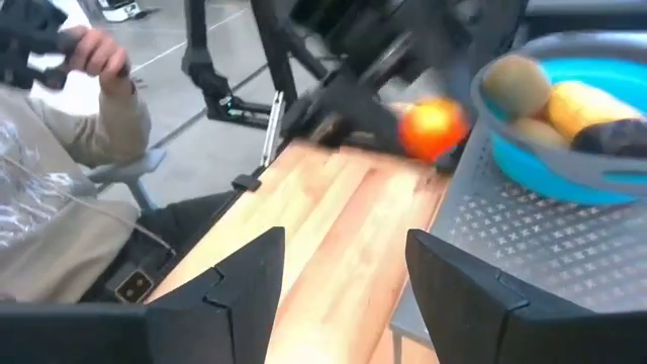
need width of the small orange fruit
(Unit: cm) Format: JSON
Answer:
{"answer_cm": 3.5}
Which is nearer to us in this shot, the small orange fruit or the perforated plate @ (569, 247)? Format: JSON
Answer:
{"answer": "small orange fruit"}
